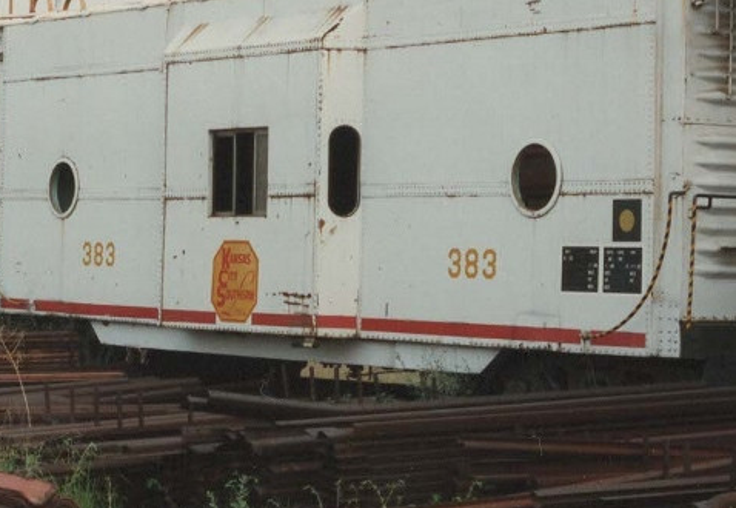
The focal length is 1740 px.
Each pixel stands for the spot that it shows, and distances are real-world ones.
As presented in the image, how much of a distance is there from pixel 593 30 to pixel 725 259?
74.1 inches

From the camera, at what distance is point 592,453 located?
33.5ft

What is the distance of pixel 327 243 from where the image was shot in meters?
14.0

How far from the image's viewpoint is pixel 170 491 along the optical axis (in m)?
10.8

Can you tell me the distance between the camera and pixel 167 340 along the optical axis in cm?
1565

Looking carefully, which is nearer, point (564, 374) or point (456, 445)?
point (456, 445)

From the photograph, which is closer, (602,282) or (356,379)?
(602,282)

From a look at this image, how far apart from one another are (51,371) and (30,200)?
6.82ft

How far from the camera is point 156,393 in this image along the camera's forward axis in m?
13.9

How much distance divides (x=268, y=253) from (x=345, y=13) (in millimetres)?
2074

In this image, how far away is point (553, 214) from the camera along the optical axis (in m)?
12.7

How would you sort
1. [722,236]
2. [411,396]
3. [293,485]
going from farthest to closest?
[411,396] > [722,236] > [293,485]

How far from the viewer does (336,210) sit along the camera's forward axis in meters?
14.1

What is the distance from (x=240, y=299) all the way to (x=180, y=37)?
8.53ft

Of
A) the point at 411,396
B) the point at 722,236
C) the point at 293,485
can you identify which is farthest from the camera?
the point at 411,396

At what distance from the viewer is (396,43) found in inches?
546

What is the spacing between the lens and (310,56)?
1408cm

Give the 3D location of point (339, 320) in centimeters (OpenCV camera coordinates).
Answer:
(-23, 54, 1400)

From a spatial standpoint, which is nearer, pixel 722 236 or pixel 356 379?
pixel 722 236

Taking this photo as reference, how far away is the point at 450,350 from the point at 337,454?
11.5ft

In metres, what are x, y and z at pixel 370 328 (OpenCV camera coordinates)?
(0.02, 0.59, 13.88)

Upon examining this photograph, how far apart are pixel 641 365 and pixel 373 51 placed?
136 inches

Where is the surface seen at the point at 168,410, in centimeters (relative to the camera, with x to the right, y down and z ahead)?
(-147, 115, 1274)
